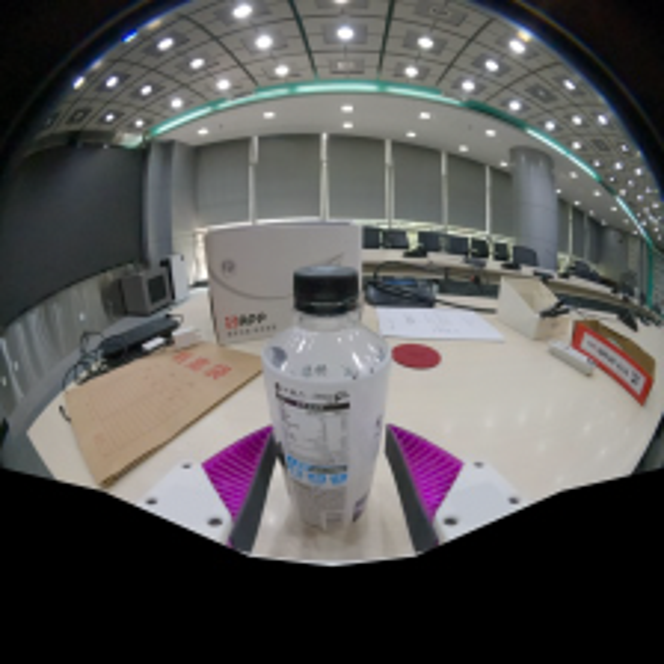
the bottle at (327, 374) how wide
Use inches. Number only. 2.2
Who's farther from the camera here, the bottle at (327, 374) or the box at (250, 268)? box
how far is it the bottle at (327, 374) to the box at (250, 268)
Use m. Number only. 0.394
